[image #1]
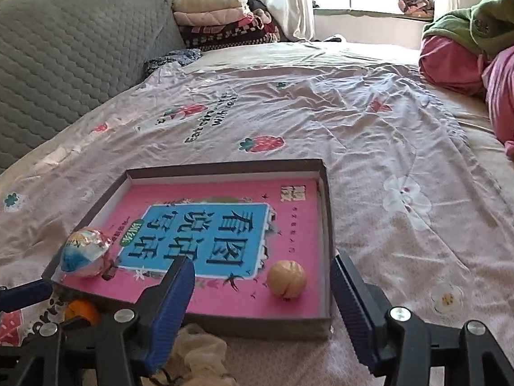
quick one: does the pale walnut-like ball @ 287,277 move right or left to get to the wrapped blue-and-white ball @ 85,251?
left
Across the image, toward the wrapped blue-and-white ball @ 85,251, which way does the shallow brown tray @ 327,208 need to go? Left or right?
left
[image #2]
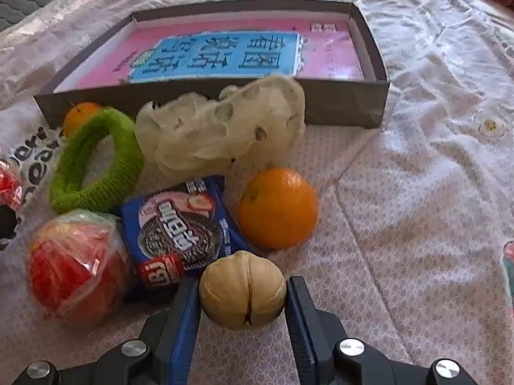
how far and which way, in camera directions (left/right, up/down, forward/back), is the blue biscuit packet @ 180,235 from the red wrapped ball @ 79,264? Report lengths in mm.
right 32 millimetres, then up 8 millimetres, then forward 41 millimetres
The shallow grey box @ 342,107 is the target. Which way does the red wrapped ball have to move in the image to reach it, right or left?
right
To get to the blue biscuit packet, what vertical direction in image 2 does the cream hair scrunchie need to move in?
down
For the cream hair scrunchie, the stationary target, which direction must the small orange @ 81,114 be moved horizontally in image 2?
right
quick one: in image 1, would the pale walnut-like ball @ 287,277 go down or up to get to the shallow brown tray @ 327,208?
up
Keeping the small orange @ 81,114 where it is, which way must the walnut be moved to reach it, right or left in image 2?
left
